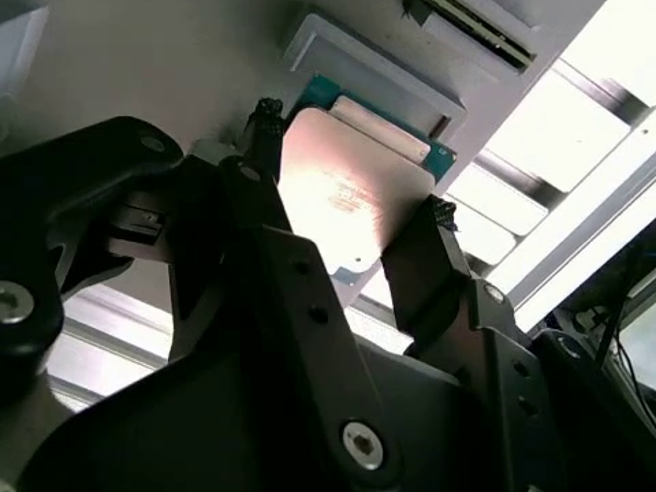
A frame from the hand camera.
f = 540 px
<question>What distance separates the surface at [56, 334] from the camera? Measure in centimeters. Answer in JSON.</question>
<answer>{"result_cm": 6.5}</answer>
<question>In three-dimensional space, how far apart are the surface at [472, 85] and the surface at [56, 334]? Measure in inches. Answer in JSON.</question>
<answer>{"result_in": 5.8}</answer>
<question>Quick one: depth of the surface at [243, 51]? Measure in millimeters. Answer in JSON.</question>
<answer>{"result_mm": 164}</answer>
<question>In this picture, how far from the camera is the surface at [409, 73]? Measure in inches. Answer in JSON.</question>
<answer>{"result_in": 6.3}</answer>
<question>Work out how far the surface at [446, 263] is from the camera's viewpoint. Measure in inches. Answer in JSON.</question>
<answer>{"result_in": 5.2}</answer>
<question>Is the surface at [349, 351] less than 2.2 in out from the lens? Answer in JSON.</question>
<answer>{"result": false}</answer>
